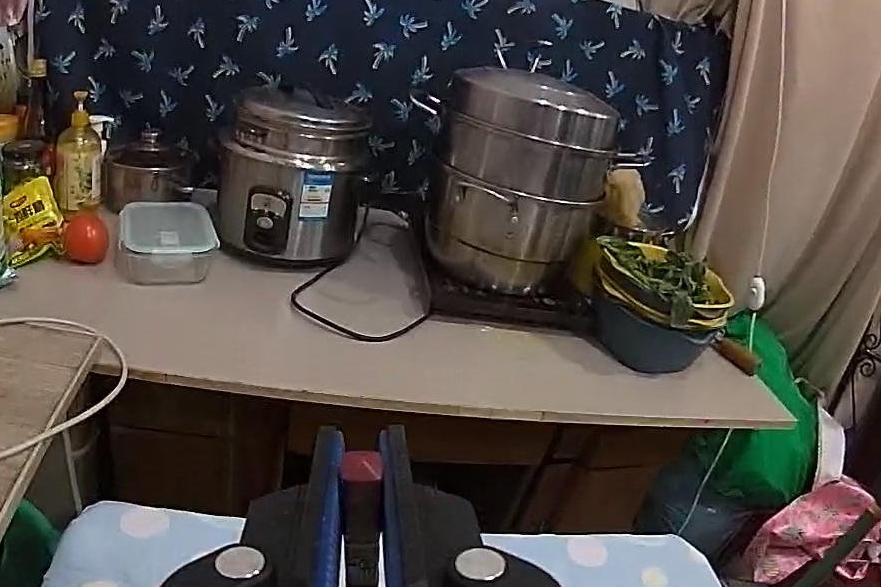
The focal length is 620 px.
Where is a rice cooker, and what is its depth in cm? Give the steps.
Position in the image: (293, 184)
Opposite edges: (220, 171), (362, 185)
Size in the image = sqrt((362 - 220)**2 + (185 - 171)**2) = 143 px
Real size ~ 23.0 cm
Distance from the camera = focal length * real size / size in the image = 620 * 23.0 / 143 = 99.7 cm
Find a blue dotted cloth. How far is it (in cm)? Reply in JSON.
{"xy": [621, 565], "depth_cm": 56.3}
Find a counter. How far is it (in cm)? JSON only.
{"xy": [457, 353], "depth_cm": 85.7}
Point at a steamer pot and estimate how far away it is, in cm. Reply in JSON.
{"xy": [525, 179], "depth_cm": 86.0}
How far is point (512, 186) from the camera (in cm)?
86.7
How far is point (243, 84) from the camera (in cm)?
114.7
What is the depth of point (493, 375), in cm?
81.9
